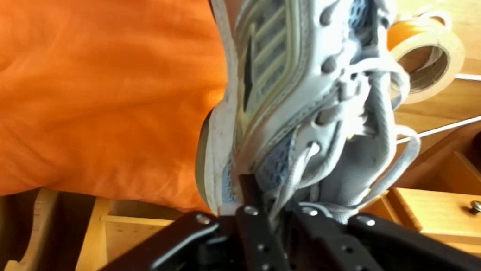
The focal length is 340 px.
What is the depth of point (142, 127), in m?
0.326
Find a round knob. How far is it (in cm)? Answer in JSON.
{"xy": [477, 205], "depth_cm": 49.0}
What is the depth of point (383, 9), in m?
0.123
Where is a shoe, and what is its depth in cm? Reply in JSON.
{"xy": [304, 131], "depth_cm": 12.9}
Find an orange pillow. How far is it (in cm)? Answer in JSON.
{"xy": [70, 81], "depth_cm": 28.6}
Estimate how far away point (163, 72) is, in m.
0.290
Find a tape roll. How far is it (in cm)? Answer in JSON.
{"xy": [418, 34], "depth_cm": 46.4}
